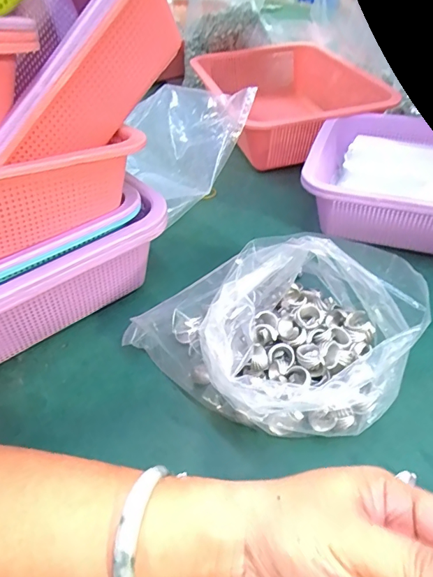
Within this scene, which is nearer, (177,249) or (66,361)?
(66,361)

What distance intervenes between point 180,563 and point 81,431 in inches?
5.88

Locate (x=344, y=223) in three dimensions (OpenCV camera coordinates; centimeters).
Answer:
(13.1, -6.7, 45.7)

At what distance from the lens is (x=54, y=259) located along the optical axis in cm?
33.8

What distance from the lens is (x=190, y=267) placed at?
0.48 m

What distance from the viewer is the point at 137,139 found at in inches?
12.98

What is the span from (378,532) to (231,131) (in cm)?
44.8

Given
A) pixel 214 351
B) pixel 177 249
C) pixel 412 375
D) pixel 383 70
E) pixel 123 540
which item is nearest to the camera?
pixel 123 540

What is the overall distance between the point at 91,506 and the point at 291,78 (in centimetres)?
81.6

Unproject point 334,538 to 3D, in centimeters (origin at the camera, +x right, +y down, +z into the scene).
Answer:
(4.8, 10.2, 18.2)

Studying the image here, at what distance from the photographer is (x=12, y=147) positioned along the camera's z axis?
28.3 cm

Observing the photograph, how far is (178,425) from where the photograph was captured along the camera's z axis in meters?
0.33

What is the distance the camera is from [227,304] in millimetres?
319

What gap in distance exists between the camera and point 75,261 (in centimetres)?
33.1

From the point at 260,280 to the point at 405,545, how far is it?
18.9 centimetres

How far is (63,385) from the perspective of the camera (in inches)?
14.13

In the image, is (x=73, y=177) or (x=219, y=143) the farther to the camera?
(x=219, y=143)

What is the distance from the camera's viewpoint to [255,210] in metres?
0.55

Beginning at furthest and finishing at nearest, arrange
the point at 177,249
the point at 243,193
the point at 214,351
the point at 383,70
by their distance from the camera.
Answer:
1. the point at 383,70
2. the point at 243,193
3. the point at 177,249
4. the point at 214,351

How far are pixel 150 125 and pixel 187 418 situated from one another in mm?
448

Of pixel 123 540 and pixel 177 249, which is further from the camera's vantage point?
pixel 177 249

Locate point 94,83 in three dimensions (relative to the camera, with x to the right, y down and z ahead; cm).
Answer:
(-8.7, -14.6, 31.7)

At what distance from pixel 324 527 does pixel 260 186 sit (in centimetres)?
46.6
